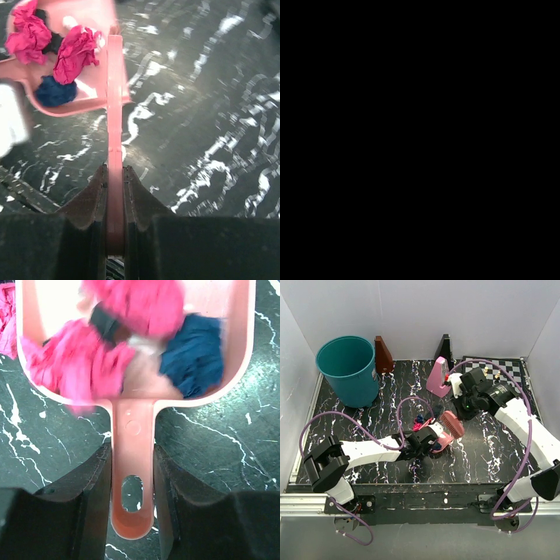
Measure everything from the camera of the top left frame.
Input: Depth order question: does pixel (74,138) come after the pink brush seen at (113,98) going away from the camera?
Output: Yes.
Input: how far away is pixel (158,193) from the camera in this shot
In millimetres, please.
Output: 391 mm.
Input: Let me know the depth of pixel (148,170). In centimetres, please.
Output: 37.7 cm.
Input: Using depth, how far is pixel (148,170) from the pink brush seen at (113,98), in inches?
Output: 9.4 in.
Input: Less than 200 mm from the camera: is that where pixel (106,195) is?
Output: Yes.
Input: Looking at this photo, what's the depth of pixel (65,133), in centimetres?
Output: 34.9 cm.
